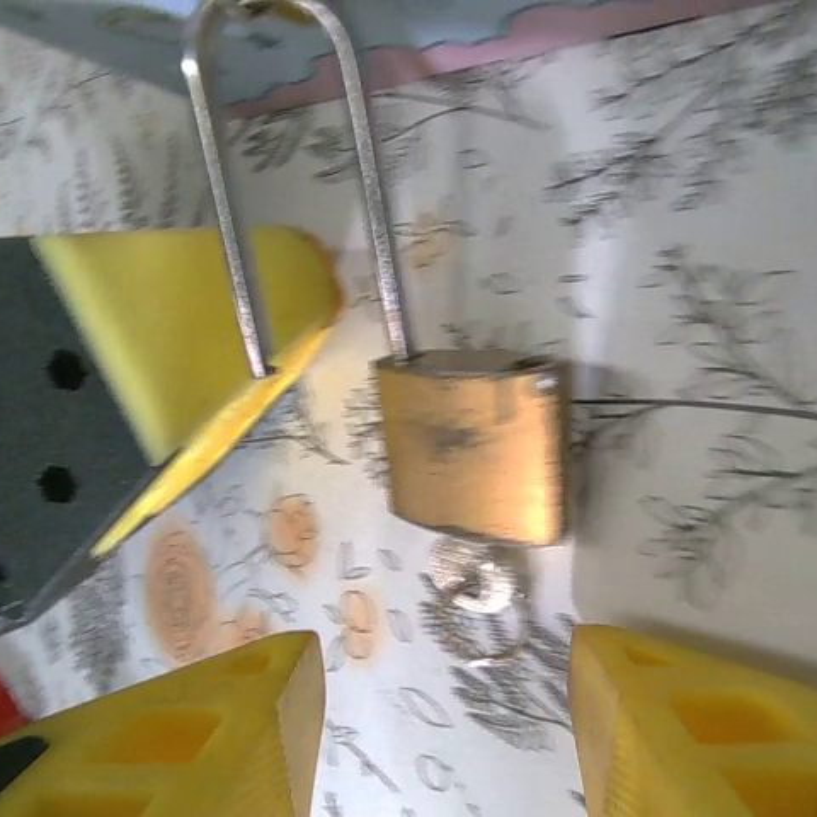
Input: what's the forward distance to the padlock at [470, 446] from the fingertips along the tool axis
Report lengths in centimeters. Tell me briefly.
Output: Around 1.2cm to go.
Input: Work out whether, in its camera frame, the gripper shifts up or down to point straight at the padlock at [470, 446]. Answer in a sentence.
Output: Nudge it up.
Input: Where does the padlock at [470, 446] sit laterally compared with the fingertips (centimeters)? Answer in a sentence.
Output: It comes to 0.3cm to the right.
